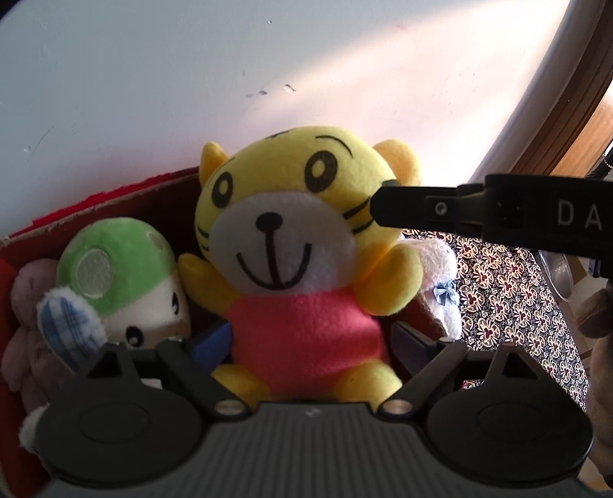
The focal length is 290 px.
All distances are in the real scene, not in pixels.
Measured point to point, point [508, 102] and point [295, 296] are 366 millimeters apart.
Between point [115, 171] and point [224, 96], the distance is 107 millimeters.
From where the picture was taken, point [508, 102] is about 263 millimeters away.
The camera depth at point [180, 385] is 67 millimeters.
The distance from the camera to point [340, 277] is 143 millimeters.
